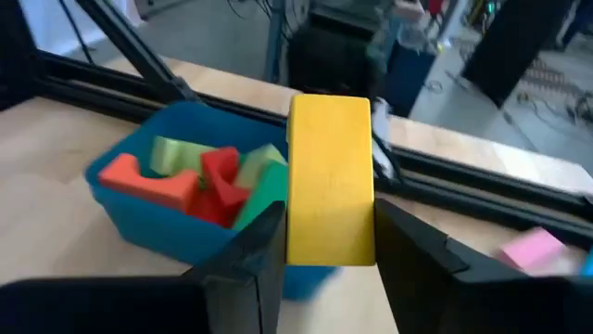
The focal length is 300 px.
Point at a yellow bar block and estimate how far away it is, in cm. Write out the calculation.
Location: (331, 181)
Edge pixels: (330, 96), (330, 265)
Size in the image = 265 - 96 = 169 px
Actual size ≈ 5.8 cm
Distance from the camera = focal length × actual size / size in the image = 300 × 5.8 / 169 = 10.3 cm
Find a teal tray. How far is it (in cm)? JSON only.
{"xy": [152, 236], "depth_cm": 21.8}
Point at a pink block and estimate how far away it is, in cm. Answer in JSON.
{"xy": [532, 250], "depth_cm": 28.4}
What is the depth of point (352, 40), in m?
0.252
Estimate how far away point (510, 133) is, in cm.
242.1
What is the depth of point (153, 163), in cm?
25.3
